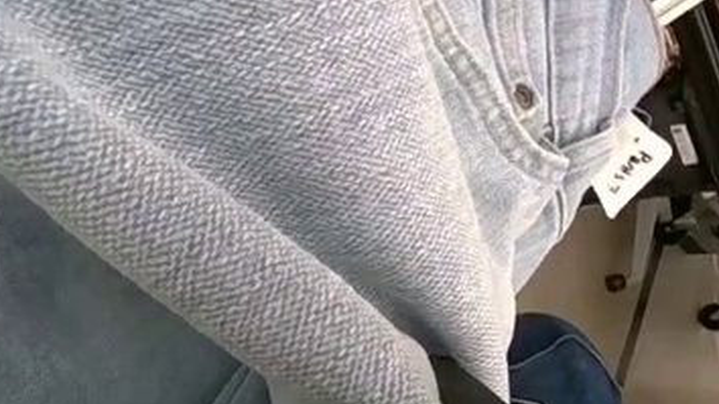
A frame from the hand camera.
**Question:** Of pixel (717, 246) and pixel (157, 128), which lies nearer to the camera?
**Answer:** pixel (157, 128)

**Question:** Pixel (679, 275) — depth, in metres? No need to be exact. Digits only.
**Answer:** 2.7

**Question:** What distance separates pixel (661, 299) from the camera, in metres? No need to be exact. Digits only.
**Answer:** 2.6

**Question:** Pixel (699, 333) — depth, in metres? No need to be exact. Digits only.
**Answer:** 2.8

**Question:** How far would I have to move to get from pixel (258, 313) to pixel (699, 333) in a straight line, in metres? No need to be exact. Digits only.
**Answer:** 3.1

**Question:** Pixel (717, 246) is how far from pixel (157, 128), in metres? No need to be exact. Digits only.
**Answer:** 2.9

